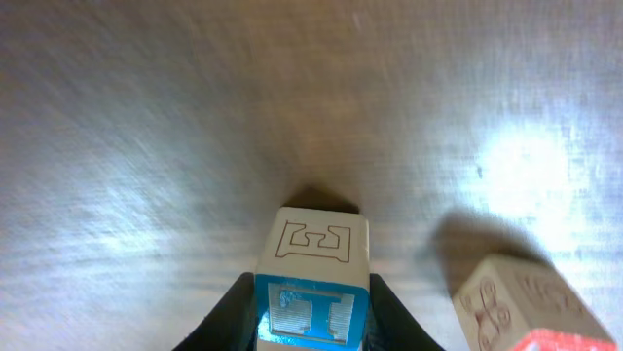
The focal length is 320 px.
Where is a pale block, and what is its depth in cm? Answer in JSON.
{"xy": [312, 273], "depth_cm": 8.0}
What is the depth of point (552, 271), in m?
0.11
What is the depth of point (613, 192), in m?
0.10
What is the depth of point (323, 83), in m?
0.09
